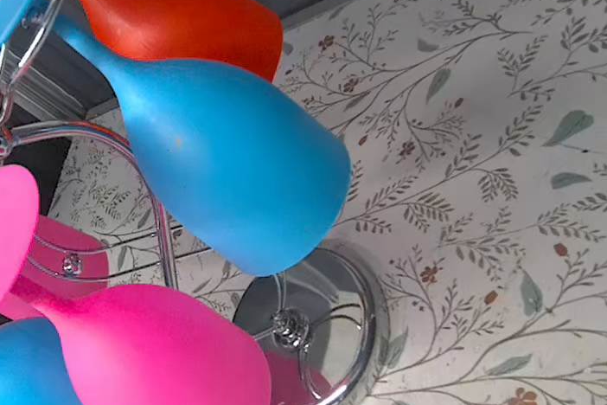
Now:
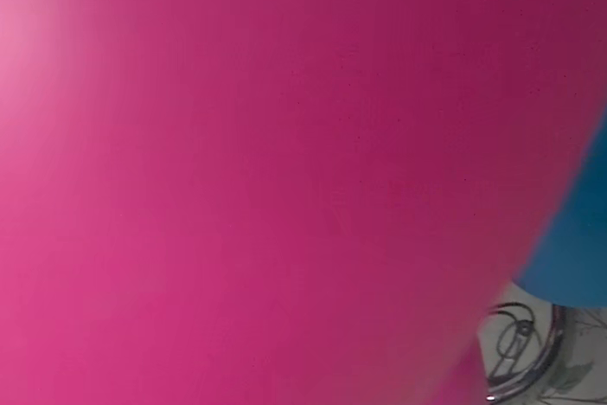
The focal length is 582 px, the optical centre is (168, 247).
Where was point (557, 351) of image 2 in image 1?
[375, 331]
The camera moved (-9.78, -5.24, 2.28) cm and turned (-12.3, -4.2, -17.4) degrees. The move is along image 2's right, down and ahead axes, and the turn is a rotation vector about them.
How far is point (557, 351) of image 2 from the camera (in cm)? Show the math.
In image 1: (375, 331)
Lens distortion: small, but non-square pixels can throw off triangulation
Depth by eye ≈ 40.7 cm
